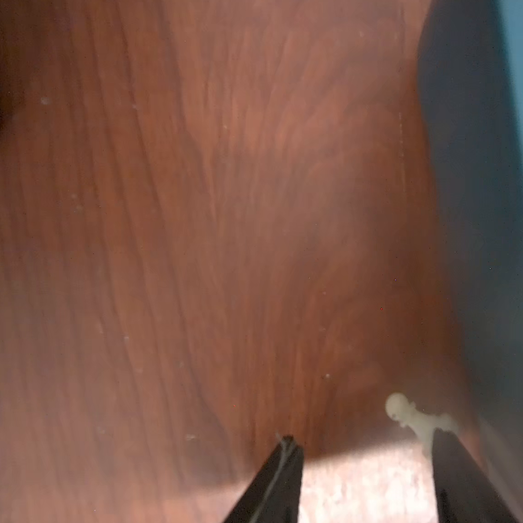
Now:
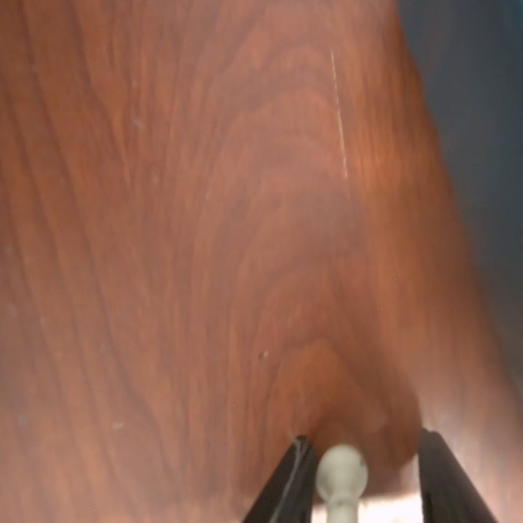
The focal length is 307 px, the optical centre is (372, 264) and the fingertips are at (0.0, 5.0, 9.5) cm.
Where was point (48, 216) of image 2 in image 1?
[138, 242]
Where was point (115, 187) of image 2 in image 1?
[202, 218]
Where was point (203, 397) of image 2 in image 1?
[269, 412]
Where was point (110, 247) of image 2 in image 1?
[194, 273]
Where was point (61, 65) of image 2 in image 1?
[159, 104]
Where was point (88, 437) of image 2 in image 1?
[162, 447]
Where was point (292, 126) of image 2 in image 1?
[362, 174]
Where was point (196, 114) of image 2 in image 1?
[279, 157]
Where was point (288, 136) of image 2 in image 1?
[359, 183]
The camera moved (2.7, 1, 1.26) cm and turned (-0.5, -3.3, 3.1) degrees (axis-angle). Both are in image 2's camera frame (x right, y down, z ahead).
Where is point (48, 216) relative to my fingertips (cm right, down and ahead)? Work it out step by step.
Same point in image 1: (138, 242)
Lens distortion: small
Corrected for the turn = (138, 242) rotated by (0.5, 3.3, -3.1) degrees = (164, 252)
Shift in x = 164 - 48 = 116 px
Pixels from centre = 164 - 372 = -208 px
Depth = (focal length * move right - pixels from centre * move ahead) / shift = (307 * 2.7 - (-208) * 1.26) / 116 = (828.9 - (-262.08)) / 116 = 1090.98 / 116 = 9.4 cm
Right of the camera = (x - centre x) * depth / focal length = (48 - 372) * 9.4 / 307 = -9.9 cm
Down from the camera = (y - centre y) * depth / focal length = (216 - 264) * 9.4 / 307 = -1.5 cm
Offset = (right, down, depth) - fingertips = (-9.9, -1.5, 9.4) - (0.0, 5.0, 9.5) = (-9.9, -6.5, -0.1) cm
If I closed now, would that point be between the fingertips? no
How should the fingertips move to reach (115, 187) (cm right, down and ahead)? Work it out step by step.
Same point in image 1: (202, 218)
Lens distortion: small
Corrected for the turn = (202, 218) rotated by (0.5, 3.3, -3.1) degrees = (222, 225)
Shift in x = 222 - 115 = 107 px
Pixels from centre = 222 - 372 = -150 px
Depth = (focal length * move right - pixels from centre * move ahead) / shift = (307 * 2.7 - (-150) * 1.26) / 107 = (828.9 - (-189)) / 107 = 1017.9 / 107 = 9.5 cm
Right of the camera = (x - centre x) * depth / focal length = (115 - 372) * 9.5 / 307 = -8.0 cm
Down from the camera = (y - centre y) * depth / focal length = (187 - 264) * 9.5 / 307 = -2.4 cm
Offset = (right, down, depth) - fingertips = (-8.0, -2.4, 9.5) - (0.0, 5.0, 9.5) = (-8.0, -7.4, 0.0) cm
If I closed now, would that point be between the fingertips? no
